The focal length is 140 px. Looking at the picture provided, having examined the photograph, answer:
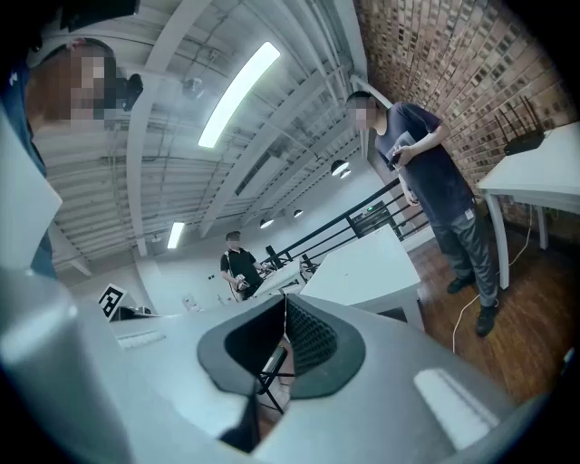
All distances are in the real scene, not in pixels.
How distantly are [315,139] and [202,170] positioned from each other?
2.773 metres

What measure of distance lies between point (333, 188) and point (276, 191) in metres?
2.325

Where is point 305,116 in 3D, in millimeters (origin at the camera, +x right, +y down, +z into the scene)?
(334, -2177, 2231)

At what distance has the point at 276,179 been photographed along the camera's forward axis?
415.4 cm

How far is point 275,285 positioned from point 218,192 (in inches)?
104.15

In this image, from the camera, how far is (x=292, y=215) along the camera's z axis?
18.951 ft

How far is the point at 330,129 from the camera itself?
2978 millimetres

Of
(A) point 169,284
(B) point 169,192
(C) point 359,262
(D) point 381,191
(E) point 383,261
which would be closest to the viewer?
(E) point 383,261

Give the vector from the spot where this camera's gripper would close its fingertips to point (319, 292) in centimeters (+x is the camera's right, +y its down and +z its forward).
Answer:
(15.8, 26.5, 52.5)

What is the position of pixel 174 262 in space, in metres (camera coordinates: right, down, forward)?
(-3.188, 0.964, 3.113)

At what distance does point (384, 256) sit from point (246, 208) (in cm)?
486.2

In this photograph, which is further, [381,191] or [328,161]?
[328,161]

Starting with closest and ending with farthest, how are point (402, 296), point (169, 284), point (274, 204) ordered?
point (402, 296) → point (169, 284) → point (274, 204)

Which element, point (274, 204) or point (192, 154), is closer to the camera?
point (192, 154)

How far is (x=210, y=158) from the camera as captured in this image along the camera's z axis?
2.029 meters

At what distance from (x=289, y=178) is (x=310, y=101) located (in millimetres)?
2412

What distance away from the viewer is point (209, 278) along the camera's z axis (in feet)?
12.053

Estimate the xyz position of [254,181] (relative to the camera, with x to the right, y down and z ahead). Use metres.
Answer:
(-0.786, -1.052, 2.978)

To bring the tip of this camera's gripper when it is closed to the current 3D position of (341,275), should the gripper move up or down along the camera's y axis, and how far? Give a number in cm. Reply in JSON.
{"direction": "down", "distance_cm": 19.7}

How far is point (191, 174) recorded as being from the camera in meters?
2.062

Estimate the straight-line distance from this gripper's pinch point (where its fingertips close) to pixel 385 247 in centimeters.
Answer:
72.2

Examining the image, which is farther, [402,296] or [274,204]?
[274,204]

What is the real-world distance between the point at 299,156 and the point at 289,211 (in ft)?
8.431

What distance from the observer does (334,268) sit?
2.706ft

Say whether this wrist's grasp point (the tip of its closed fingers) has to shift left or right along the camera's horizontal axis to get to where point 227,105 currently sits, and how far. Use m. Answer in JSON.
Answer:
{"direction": "left", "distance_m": 0.538}

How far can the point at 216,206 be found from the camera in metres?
3.174

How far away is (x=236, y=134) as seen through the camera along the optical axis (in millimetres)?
1892
